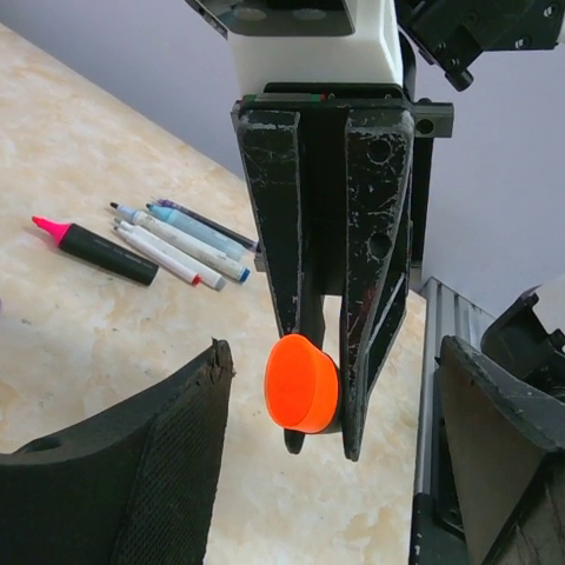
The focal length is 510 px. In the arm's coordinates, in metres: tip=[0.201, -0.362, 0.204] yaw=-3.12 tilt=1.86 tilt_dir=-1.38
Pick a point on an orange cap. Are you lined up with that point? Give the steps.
Orange cap: at (300, 373)
Spot straight below the gripper: (326, 366)
Offset right in the picture: about -0.008 m
Offset up in the picture: about -0.009 m
Picture right, in the arm's axes = (cos(yaw), sin(yaw)) = (cos(-3.12), sin(-3.12)) = (-1.000, -0.022)
Picture up, in the arm's axes = (-sin(yaw), cos(yaw)) = (0.022, -1.000)
Move = offset right * picture right + offset up * picture up = -0.008 * (-1.000, -0.022) + (-0.009) * (0.022, -1.000) = (0.008, 0.009) m
Target = tip + move = (0.201, -0.362) + (0.008, 0.009) = (0.209, -0.353) m
Length of the move = sqrt(0.008^2 + 0.009^2) = 0.012 m
Lined up (within 0.02 m)? 0.012 < 0.02, so yes
